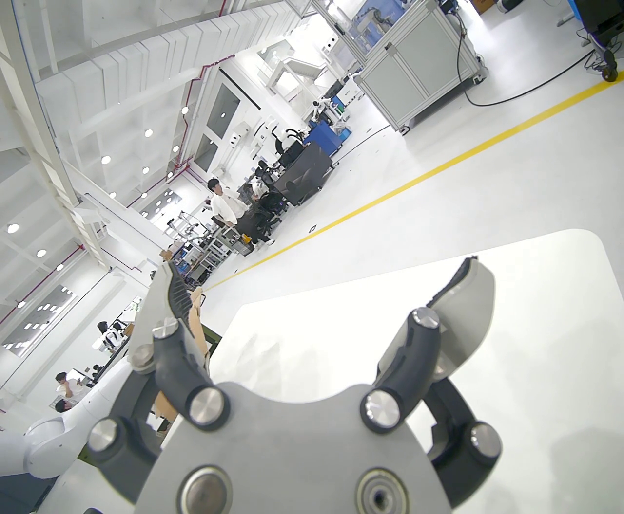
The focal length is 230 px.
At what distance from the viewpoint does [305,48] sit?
20.250ft

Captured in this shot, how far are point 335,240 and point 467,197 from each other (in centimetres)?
120.9

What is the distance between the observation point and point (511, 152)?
1262mm

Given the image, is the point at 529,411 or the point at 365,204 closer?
the point at 529,411

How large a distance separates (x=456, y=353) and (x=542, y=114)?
193.8 centimetres

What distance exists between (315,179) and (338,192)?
644 mm

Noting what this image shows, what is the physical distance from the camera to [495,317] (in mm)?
253

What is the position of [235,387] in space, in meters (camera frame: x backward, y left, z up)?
(-0.061, 0.020, -0.038)

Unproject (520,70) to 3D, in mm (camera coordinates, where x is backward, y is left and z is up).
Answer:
(-1731, -1740, 1430)

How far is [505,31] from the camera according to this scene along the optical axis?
8.288 feet

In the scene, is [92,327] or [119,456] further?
[92,327]

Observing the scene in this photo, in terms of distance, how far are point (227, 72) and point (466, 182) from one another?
6.75m

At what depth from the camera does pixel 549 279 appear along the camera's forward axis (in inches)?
9.17

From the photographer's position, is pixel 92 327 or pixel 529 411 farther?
pixel 92 327

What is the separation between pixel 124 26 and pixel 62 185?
3.06m

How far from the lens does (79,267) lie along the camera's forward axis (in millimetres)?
4735

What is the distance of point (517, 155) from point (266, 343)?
1597mm

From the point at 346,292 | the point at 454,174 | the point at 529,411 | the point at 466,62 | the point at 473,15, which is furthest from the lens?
the point at 473,15

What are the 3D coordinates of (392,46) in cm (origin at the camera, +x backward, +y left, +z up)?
(-232.2, -86.5, 206.7)

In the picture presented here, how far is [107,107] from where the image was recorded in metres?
3.84

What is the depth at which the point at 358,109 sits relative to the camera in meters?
5.31

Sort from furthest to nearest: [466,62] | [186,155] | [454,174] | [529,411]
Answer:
[186,155] → [466,62] → [454,174] → [529,411]

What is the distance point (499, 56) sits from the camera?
2226 millimetres
